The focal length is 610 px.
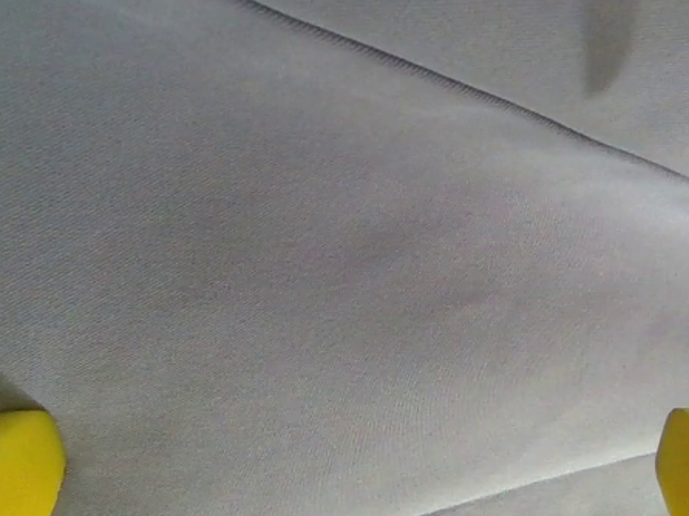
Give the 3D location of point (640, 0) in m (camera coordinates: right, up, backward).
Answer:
(0.054, 0.047, -0.107)

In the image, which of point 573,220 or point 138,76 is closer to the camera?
point 138,76

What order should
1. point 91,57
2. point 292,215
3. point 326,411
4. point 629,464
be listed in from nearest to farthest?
point 91,57, point 292,215, point 326,411, point 629,464

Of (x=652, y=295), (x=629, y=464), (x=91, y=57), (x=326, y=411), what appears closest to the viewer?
(x=91, y=57)

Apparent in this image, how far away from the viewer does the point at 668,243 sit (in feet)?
0.478

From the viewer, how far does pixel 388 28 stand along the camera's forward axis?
9.1cm

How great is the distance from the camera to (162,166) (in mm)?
87

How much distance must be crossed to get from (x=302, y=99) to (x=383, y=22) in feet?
0.057

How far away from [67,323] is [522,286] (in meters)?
0.088

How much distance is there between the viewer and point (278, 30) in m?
0.085

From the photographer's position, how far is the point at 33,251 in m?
0.084

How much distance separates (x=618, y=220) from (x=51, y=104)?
0.377 feet

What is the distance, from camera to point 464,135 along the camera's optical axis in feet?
0.349

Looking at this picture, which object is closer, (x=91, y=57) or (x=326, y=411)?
(x=91, y=57)

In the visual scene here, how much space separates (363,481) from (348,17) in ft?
0.311

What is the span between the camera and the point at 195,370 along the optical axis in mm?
103

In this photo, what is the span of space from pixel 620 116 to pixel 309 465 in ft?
0.308

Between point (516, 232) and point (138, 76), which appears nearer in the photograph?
point (138, 76)

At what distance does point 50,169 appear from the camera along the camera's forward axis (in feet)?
0.263

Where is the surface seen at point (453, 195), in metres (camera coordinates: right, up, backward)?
(0.020, 0.012, -0.111)

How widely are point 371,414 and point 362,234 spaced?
41mm

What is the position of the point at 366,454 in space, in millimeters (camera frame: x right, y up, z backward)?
(5, -41, -130)

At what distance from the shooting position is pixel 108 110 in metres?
0.080
